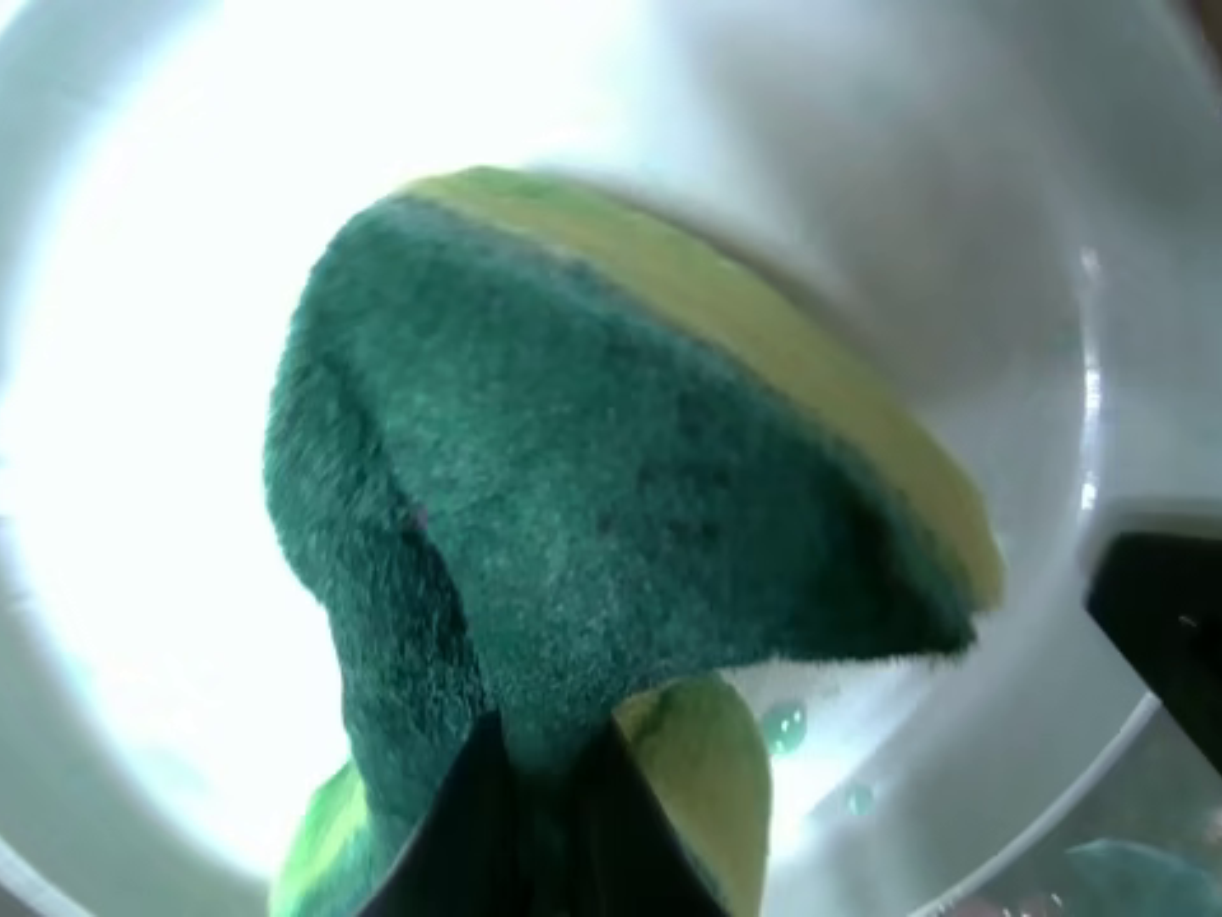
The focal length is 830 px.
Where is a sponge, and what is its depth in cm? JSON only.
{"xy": [614, 497], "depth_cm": 9.5}
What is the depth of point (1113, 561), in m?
0.126
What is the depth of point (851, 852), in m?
0.163
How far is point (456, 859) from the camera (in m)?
0.062
